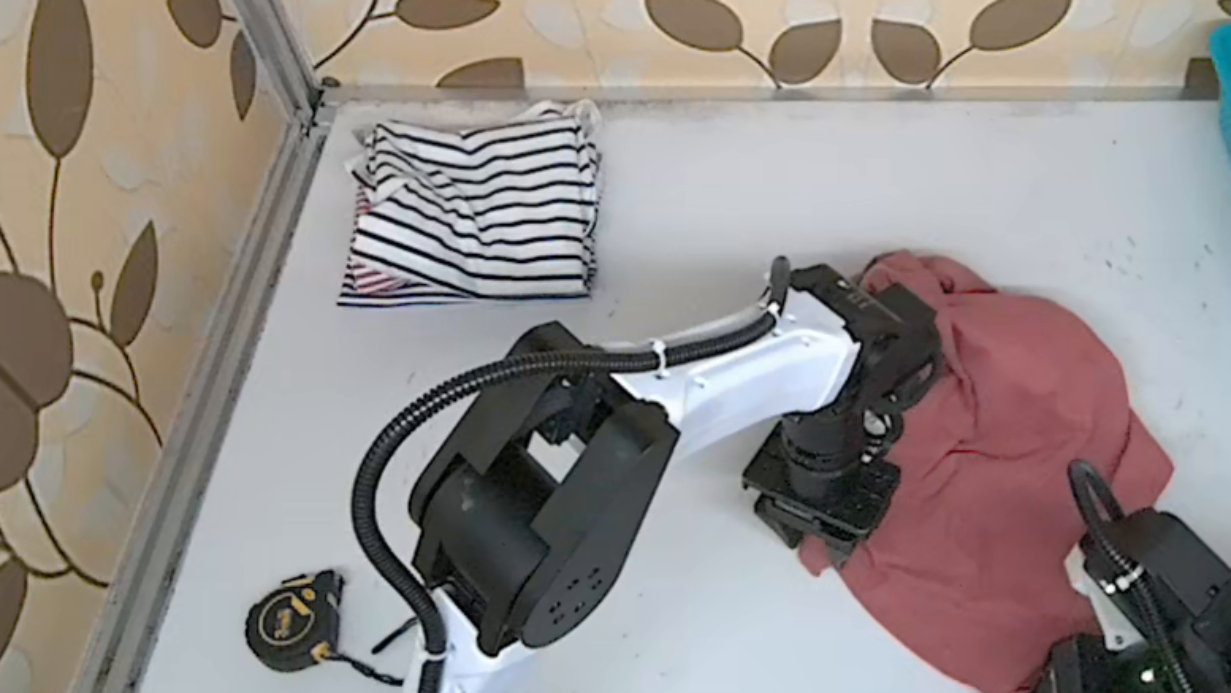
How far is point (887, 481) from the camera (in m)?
0.837
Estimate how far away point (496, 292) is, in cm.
102.9
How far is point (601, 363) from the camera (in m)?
0.575
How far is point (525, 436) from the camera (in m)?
0.591
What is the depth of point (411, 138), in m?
1.093
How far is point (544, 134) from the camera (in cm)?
109.3
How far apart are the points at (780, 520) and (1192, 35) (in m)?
0.682
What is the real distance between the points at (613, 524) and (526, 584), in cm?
4.7
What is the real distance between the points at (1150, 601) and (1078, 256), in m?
0.486
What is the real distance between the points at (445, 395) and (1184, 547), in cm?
43.0
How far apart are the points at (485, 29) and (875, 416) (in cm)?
61.8
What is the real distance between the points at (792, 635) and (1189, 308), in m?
0.471
